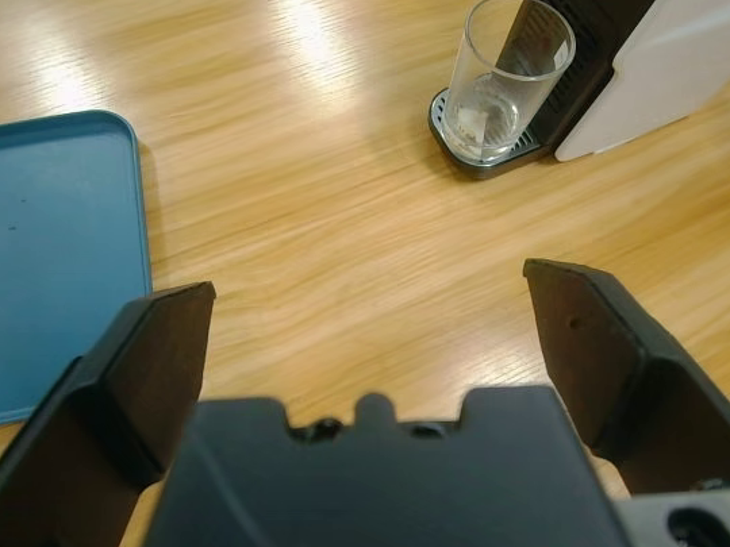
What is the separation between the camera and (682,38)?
0.861 ft

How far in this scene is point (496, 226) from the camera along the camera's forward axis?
343mm

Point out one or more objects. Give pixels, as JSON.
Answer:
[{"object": "glass", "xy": [506, 77]}]

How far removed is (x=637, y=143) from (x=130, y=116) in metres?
0.456

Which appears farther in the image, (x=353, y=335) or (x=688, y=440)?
(x=353, y=335)

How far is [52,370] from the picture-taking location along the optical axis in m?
0.267

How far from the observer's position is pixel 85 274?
0.295 meters

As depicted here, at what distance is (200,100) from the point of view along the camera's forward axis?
14.41 inches

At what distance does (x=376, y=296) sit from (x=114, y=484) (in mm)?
241

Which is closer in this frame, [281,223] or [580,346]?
[580,346]

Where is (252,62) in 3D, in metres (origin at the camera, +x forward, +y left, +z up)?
(0.387, 0.103, 0.192)

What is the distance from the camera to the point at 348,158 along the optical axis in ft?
1.167

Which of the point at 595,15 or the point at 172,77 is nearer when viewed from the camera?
the point at 595,15

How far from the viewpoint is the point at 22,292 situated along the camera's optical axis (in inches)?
11.31

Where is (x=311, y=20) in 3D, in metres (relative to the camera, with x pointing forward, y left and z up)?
(0.412, 0.052, 0.243)

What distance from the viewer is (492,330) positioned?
307mm

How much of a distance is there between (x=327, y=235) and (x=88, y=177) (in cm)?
19.5

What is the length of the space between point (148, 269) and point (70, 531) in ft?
0.842
